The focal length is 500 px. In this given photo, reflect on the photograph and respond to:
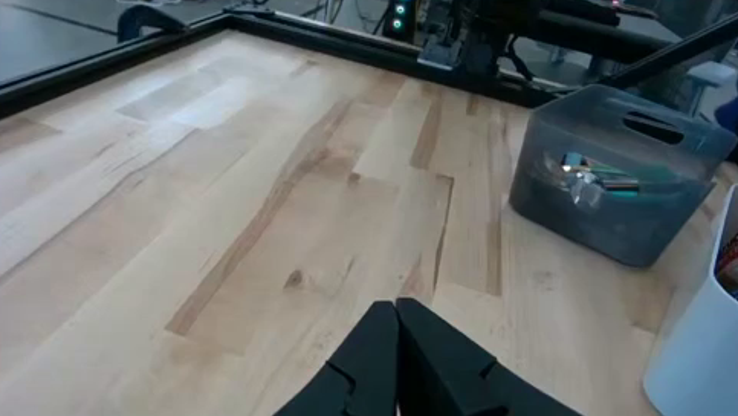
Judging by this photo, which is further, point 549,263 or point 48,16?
point 48,16

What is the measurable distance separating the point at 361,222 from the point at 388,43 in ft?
1.521

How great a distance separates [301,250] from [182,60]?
14.45 inches

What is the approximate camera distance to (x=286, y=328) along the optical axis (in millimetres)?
264

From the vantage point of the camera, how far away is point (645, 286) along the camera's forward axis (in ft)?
1.219

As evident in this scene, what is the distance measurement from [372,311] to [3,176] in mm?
335

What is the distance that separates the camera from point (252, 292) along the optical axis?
281 millimetres

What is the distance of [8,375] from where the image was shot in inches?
8.06

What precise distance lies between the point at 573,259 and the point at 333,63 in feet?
1.422

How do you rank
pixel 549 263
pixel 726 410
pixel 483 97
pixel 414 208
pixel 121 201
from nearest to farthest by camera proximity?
pixel 726 410 → pixel 121 201 → pixel 549 263 → pixel 414 208 → pixel 483 97

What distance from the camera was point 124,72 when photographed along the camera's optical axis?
0.512 m

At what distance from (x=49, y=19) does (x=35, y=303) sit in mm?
3794

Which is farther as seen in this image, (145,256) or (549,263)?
(549,263)

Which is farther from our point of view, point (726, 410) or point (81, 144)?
point (81, 144)

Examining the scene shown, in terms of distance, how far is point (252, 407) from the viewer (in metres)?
0.219

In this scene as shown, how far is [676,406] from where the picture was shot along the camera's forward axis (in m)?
0.256

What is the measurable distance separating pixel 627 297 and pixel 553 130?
133 mm

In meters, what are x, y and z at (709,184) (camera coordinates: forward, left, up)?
(0.346, -0.232, 0.016)

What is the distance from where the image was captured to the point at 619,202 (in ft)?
1.225

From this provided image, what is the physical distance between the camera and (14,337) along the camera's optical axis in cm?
22.1

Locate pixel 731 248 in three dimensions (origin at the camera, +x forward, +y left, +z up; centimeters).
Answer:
(33.6, -24.1, -2.7)

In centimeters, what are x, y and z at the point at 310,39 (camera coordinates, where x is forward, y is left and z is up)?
(71.4, 8.4, 24.0)

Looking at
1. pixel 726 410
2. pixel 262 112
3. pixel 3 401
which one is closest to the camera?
pixel 3 401
